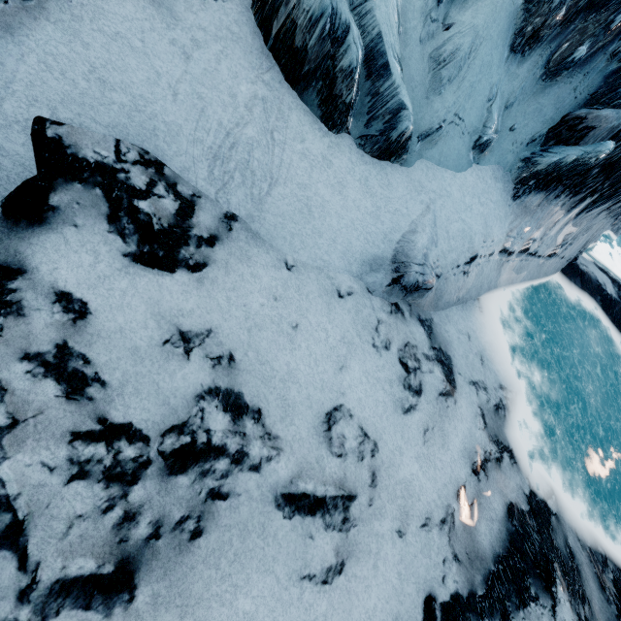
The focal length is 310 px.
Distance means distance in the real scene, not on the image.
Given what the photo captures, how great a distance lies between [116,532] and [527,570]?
7832 mm

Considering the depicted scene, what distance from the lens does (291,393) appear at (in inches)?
205

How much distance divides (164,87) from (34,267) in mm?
3429

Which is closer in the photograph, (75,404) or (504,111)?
(75,404)

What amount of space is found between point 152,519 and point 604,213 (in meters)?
15.8

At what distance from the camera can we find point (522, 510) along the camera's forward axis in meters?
7.34

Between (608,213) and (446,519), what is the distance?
12341 mm

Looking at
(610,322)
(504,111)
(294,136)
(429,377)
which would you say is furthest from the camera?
(610,322)

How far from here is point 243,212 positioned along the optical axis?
18.5ft

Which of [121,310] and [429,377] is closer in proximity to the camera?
[121,310]

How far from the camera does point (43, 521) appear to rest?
3.17m

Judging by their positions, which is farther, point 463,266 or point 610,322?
point 610,322

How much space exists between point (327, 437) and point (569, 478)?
921 cm

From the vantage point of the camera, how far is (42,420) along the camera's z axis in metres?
3.34

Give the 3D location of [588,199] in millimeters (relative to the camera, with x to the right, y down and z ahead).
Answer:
(8946, -3575, 9992)

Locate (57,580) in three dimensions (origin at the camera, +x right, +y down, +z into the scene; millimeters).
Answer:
(-2561, 2738, 3146)

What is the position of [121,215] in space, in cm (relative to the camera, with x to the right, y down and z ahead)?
(-272, -136, 448)

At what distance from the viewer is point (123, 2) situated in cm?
468

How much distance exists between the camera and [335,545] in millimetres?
4824

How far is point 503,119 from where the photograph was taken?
8.13m

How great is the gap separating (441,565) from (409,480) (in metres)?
1.46

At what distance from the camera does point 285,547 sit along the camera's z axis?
176 inches

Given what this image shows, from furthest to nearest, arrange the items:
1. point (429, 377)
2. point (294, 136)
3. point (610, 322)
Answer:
point (610, 322)
point (429, 377)
point (294, 136)
